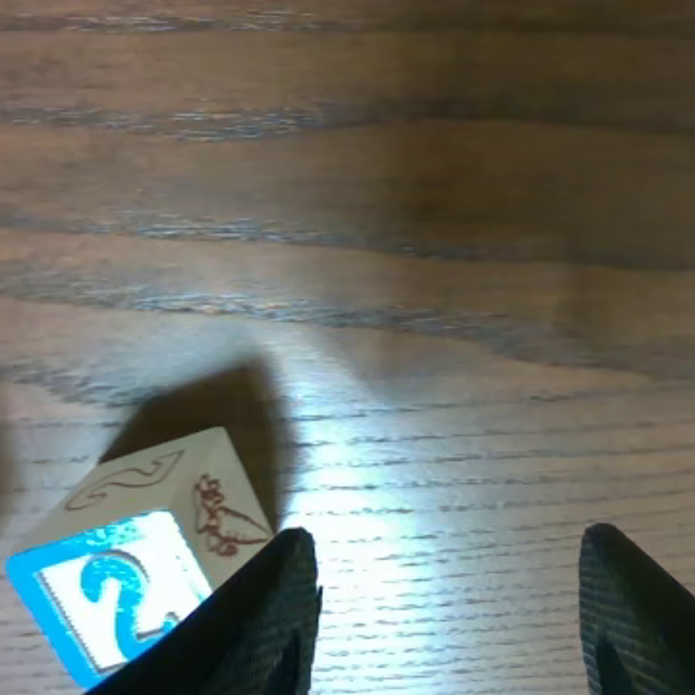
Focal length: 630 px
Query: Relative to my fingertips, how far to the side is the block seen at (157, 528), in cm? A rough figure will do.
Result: left: 4 cm
